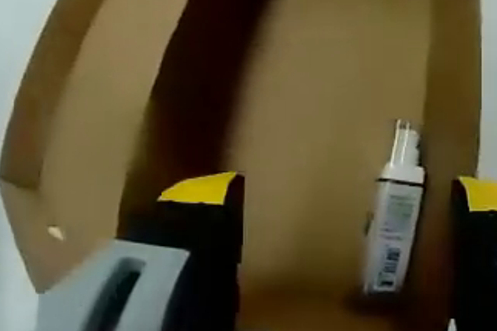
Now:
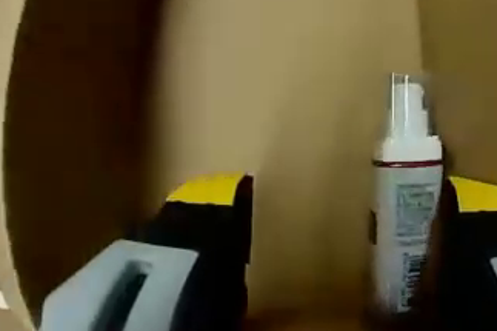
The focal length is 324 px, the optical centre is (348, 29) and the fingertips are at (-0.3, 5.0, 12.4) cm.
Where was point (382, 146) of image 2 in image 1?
[383, 168]
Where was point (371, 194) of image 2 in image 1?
[372, 200]
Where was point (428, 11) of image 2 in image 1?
[432, 81]
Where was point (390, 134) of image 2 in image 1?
[390, 160]
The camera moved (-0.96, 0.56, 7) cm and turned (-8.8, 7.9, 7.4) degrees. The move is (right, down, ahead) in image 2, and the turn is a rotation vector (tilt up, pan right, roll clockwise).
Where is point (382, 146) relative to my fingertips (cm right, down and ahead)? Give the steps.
In image 1: (383, 168)
Lens distortion: too large to triangulate
Depth ≈ 12.8 cm
Right of the camera ≈ 1.4 cm
Down from the camera ≈ 4.9 cm
From the fingertips = (right, down, depth) - fingertips = (1.4, 4.9, 12.8) - (-0.3, 5.0, 12.4) = (1.7, -0.1, 0.4) cm
Between the fingers? yes
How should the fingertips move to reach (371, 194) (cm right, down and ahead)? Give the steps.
In image 1: (372, 200)
Lens distortion: too large to triangulate
Depth ≈ 13.9 cm
Right of the camera ≈ 1.1 cm
Down from the camera ≈ 7.8 cm
From the fingertips = (right, down, depth) - fingertips = (1.1, 7.8, 13.9) - (-0.3, 5.0, 12.4) = (1.4, 2.8, 1.5) cm
Between the fingers? no
